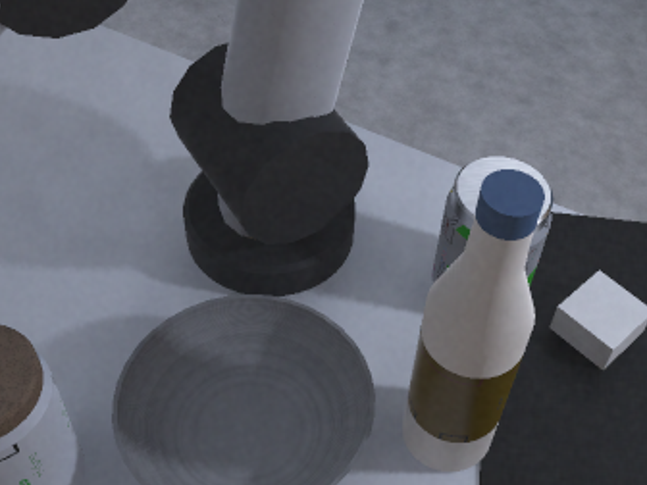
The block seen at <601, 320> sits 0.616 m from the camera.
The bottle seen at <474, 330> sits 0.457 m from the camera.
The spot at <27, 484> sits 0.498 m from the camera.
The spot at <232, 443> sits 0.578 m from the camera.
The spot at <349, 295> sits 0.661 m from the camera.
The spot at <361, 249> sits 0.690 m from the camera.
